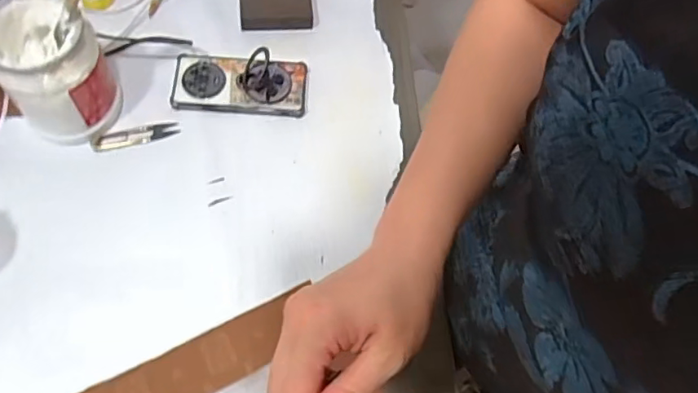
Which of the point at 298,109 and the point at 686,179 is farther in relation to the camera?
the point at 298,109

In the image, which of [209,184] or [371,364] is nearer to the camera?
[371,364]

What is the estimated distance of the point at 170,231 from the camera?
2.083ft

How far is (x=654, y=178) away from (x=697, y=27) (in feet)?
0.180

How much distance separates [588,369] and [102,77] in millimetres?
578

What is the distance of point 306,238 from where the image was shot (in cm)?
65.3

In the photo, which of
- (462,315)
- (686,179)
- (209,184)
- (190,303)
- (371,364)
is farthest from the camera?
(209,184)

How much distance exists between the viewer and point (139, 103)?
69.7 centimetres

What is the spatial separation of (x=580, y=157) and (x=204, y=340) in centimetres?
46.3

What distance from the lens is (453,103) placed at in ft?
1.193

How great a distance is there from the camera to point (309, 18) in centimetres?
79.0

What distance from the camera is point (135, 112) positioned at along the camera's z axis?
691mm

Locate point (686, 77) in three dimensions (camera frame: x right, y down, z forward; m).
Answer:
(0.115, -0.041, 0.198)

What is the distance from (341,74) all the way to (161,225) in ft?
1.031

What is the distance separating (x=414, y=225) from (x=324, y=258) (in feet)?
1.007

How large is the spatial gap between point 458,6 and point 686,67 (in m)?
1.398

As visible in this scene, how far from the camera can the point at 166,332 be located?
0.588 m

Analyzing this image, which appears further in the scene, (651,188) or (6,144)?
(6,144)

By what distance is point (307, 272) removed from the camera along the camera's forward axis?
2.085 feet

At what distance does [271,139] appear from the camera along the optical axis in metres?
0.698

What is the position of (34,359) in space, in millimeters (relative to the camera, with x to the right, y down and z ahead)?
(-328, 170, 561)

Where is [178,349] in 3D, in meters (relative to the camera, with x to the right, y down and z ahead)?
(-0.182, 0.163, 0.584)

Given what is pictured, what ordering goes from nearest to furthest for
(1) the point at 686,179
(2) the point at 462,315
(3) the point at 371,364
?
(1) the point at 686,179
(3) the point at 371,364
(2) the point at 462,315
